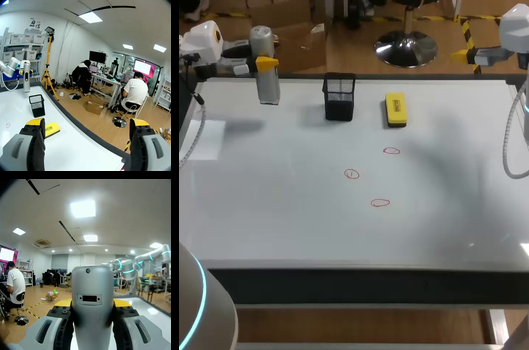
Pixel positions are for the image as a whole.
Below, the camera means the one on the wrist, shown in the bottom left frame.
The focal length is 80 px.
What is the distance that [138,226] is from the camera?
189.4 cm

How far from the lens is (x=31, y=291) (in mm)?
2863

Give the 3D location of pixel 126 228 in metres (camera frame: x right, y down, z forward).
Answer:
(1.444, -1.338, 2.242)

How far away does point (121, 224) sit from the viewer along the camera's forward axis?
206.3cm

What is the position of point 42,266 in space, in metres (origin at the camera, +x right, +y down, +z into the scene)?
(-3.340, 0.121, 5.179)

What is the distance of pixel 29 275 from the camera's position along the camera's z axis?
3.767 m

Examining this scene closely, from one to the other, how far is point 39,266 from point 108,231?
5028 millimetres

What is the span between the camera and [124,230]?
2.410m

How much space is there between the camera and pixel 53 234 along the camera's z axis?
296.0cm

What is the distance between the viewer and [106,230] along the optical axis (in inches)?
103.81

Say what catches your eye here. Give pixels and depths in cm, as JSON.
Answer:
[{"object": "probe", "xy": [92, 300], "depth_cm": 7.1}]

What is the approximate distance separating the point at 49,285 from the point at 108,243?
4.755m

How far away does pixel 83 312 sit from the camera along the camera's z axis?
0.069m

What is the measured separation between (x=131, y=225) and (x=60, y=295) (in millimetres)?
3944

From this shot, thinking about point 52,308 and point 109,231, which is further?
point 109,231

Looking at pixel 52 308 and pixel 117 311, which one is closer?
pixel 117 311

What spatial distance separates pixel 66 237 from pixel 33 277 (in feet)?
10.932
